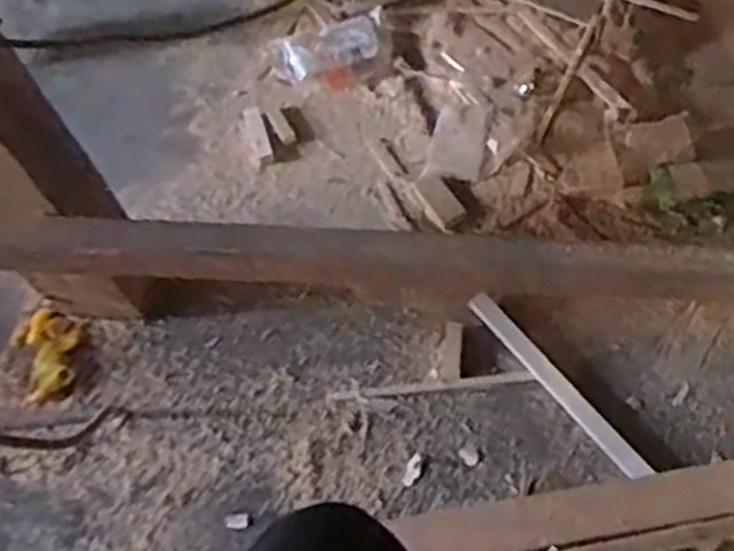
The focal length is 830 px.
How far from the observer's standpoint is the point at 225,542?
36.82 inches

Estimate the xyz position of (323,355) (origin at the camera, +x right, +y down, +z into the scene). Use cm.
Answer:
(-4.5, 9.0, 101.3)

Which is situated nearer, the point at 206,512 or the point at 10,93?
the point at 10,93

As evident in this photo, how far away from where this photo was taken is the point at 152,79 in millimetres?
1277

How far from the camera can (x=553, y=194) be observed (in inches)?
42.11

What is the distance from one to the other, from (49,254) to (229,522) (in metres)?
0.331

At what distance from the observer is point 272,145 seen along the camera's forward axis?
118.5 cm

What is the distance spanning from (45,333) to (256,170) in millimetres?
321

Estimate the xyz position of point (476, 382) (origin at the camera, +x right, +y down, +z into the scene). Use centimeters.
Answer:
(12.9, 12.1, 96.6)

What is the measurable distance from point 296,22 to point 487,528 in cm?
78.7

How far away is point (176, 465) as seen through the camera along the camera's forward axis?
0.981m

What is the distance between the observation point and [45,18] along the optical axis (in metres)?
1.424

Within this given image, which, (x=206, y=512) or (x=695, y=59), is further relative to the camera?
(x=695, y=59)

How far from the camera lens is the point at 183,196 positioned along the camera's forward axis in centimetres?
117.4

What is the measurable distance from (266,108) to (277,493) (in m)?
0.546

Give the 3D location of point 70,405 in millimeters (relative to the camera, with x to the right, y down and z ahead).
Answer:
(-324, 140, 1038)

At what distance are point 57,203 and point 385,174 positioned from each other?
1.401 feet

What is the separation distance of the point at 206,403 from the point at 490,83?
55.7cm

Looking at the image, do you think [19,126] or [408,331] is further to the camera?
[408,331]

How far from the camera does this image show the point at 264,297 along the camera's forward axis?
1.069m

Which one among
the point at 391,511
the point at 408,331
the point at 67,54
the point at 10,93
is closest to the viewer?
the point at 10,93

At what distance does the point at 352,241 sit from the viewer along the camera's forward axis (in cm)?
84.0

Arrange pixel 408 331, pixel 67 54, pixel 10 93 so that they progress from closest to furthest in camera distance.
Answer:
pixel 10 93 < pixel 408 331 < pixel 67 54
